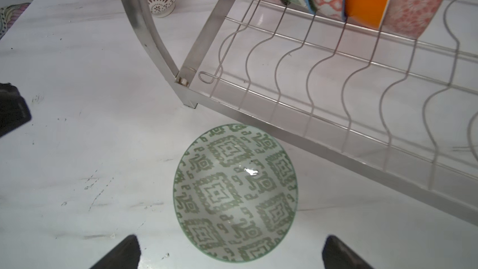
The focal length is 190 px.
need width of the bowl at (235, 188)
around 120 mm
Using depth, how far is the shiny dish rack at (391, 104) from the bowl at (235, 188)?
around 217 mm
Tell me how far into the scene the shiny dish rack at (391, 104) sits, measured from the camera.
around 234 mm
Range to the bowl at (235, 188)?
around 231 mm
